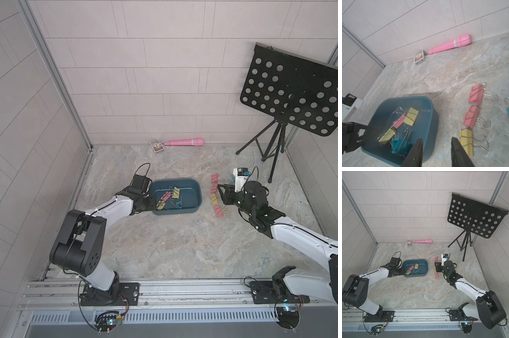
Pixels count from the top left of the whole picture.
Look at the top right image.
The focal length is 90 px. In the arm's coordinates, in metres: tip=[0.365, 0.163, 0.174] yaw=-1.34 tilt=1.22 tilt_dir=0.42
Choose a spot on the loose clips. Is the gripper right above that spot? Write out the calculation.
Loose clips: at (472, 116)
Spot straight below the gripper: (469, 159)
Offset right in the picture ≈ 0.028 m
Offset up in the picture ≈ 0.079 m
Picture right, in the arm's axes = (cos(yaw), sin(yaw)) = (cos(-1.34), sin(-1.34)) = (0.229, -0.973)
Picture up, in the arm's axes = (-sin(yaw), cos(yaw)) = (0.973, 0.229)
Move = offset right × picture right + offset up × picture up = 0.028 × (0.229, -0.973) + 0.079 × (0.973, 0.229) = (0.083, -0.009) m
New position = tip + move = (0.365, 0.163) + (0.083, -0.009) = (0.448, 0.154) m
Length of the move = √(0.083² + (-0.009)²) = 0.083 m
Lined up (within 0.02 m)? 0.083 ≥ 0.02, so no
